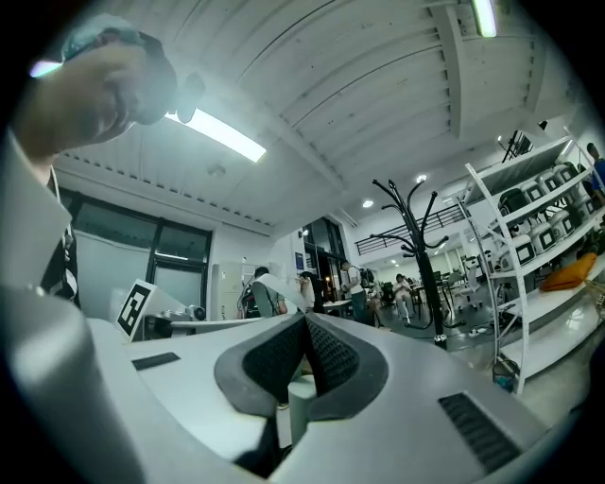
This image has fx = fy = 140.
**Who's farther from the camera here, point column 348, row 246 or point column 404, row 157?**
That's point column 348, row 246.

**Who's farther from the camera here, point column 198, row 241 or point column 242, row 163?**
That's point column 198, row 241.

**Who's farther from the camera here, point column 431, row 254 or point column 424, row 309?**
That's point column 431, row 254.

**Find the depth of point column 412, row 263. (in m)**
The depth is 4.23 m.

